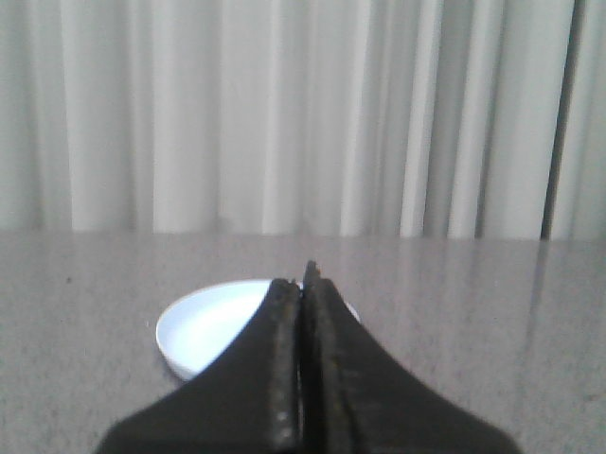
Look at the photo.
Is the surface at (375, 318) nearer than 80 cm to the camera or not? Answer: yep
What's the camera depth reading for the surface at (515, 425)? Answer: Approximately 32.6 cm.
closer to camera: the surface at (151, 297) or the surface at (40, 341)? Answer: The surface at (40, 341) is closest.
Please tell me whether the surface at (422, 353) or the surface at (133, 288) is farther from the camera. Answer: The surface at (133, 288), it's more distant.
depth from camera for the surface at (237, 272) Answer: The camera is 59.9 cm from the surface at (237, 272).
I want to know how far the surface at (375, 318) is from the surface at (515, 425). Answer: Estimated: 17.4 cm.
